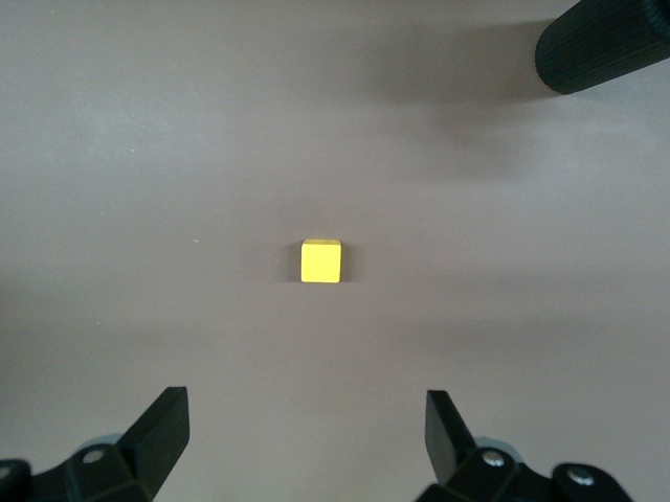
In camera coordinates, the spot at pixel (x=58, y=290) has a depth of 56.7cm.
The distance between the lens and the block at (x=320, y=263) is 51.3cm.
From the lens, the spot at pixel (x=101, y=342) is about 58.1cm away.
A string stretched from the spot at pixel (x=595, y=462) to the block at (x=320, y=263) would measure 53.9cm.
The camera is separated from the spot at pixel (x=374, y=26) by 51.2cm.
